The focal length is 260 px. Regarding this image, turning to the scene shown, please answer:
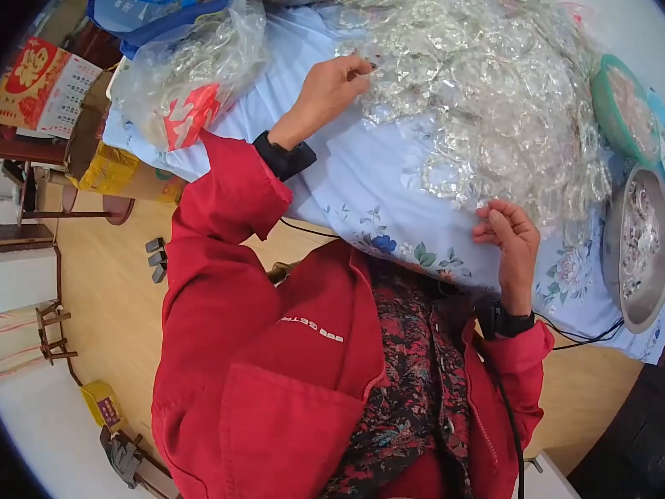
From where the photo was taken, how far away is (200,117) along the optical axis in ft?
1.091

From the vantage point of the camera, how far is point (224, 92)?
33.4 cm

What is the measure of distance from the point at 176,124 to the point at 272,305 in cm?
33.2

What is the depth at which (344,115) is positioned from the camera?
34.5 centimetres

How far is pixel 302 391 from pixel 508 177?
14.23 inches

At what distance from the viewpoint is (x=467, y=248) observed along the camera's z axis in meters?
0.338

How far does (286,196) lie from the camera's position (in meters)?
0.295

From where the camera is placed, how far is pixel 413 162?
1.118 feet

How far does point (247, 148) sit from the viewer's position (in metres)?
0.257

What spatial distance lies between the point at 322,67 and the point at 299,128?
81mm

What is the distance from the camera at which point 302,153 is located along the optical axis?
0.323 metres

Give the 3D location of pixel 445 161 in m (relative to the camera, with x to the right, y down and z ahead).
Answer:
(0.160, -0.128, 0.326)

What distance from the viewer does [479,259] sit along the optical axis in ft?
1.098

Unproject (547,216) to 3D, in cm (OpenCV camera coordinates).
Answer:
(33.0, -5.1, 28.8)

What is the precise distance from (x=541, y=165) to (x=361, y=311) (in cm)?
32.8

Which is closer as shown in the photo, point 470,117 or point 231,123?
point 470,117

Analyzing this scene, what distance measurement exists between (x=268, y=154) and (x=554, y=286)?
479 millimetres

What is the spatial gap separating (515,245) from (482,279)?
102 mm

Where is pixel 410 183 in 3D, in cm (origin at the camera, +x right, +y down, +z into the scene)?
(11.0, -9.5, 34.4)
